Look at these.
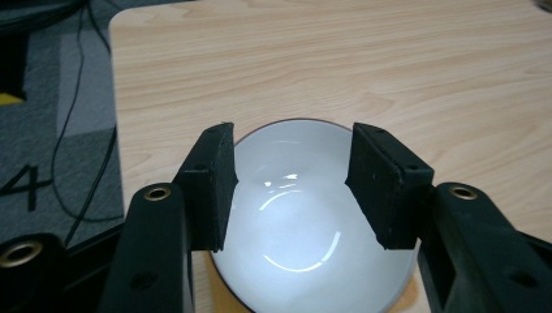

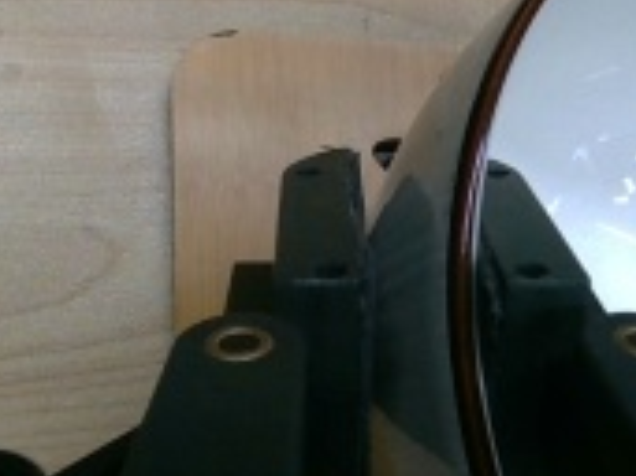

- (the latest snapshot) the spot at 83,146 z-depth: 153 mm
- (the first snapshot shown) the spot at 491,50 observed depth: 330 mm
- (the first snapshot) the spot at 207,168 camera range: 79 mm
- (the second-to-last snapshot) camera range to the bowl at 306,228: 210 mm
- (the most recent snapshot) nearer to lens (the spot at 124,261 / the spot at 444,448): the spot at 444,448
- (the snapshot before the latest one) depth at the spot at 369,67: 300 mm
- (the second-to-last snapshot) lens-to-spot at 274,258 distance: 198 mm
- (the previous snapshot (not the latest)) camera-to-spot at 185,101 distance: 260 mm
